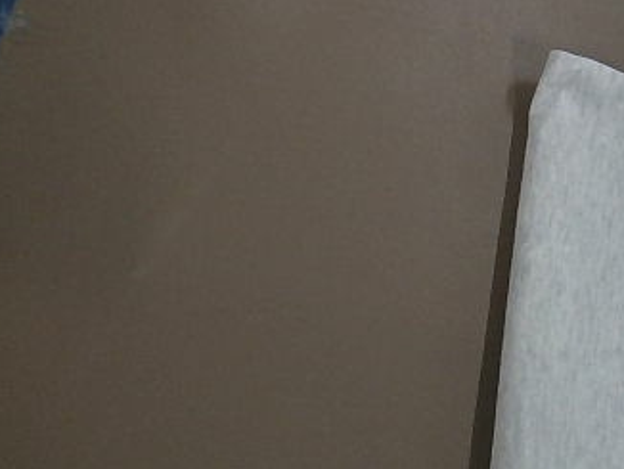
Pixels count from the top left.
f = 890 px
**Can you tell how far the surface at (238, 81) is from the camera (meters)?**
0.314

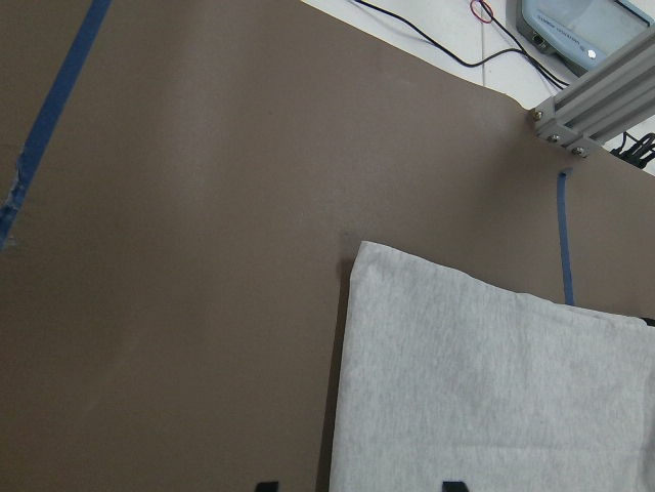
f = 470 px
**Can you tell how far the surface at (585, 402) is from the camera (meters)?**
0.359

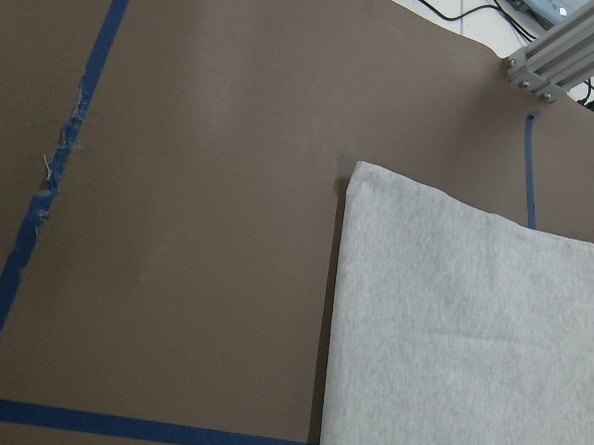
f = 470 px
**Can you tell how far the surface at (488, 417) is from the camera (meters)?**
0.353

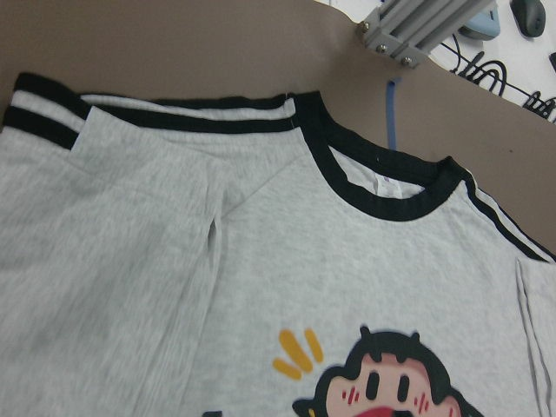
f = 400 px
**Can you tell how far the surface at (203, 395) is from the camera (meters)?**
0.221

